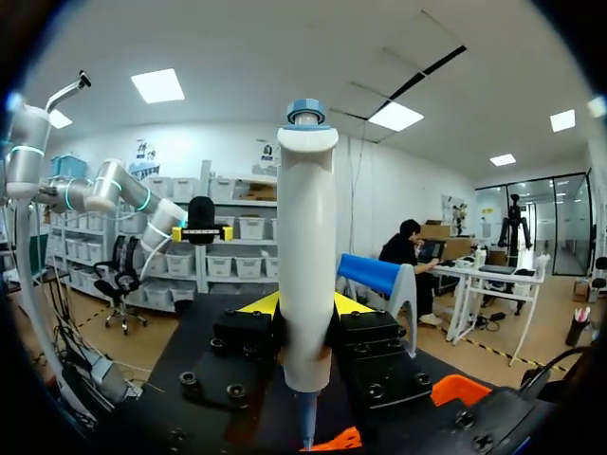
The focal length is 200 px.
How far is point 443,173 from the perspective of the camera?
3.81 m

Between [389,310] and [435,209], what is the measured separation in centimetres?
421.3

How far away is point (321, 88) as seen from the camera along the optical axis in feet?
6.20

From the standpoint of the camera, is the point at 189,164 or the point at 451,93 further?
the point at 189,164

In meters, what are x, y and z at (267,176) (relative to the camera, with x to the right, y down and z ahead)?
(-0.453, -0.509, 2.220)

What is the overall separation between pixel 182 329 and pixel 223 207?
206.5 centimetres

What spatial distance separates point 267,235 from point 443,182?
4041 mm

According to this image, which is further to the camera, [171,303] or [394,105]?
[394,105]

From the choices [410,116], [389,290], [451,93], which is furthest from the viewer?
[410,116]

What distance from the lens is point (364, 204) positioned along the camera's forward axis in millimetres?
3078

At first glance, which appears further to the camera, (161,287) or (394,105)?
(394,105)

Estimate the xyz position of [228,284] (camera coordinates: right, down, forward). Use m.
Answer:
(-0.961, 0.767, 2.203)

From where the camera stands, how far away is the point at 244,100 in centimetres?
207.1

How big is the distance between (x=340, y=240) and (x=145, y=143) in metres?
3.34

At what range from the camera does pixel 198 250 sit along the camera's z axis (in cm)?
188.2

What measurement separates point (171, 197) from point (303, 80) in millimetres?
1923

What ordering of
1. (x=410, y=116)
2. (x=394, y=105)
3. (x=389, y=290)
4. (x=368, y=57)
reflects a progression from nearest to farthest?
(x=389, y=290) → (x=368, y=57) → (x=394, y=105) → (x=410, y=116)

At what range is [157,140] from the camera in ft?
7.10

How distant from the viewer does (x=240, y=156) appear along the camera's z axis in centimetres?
253.6

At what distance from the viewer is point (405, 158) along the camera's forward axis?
11.255 feet

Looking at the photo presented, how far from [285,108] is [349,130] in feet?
3.54

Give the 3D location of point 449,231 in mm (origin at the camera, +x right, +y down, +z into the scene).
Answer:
(2901, 213, 3362)

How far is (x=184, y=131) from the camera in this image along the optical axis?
2295mm
